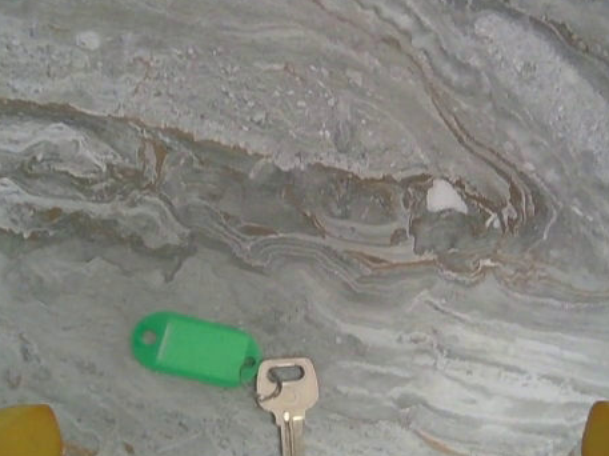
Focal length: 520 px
<question>Depth reading at point (444, 336)? Measure in m.</question>
<answer>~0.228 meters</answer>
<question>From where this photo was taken, how far away is point (447, 332)? Measure in m.</question>
<answer>~0.229 meters</answer>
<question>Point (232, 58) is less than 0.11 meters from camera, true? True or false?</question>
<answer>False</answer>
<question>Which has the larger depth value, point (223, 448) or point (45, 87)?</question>
<answer>Point (45, 87)</answer>
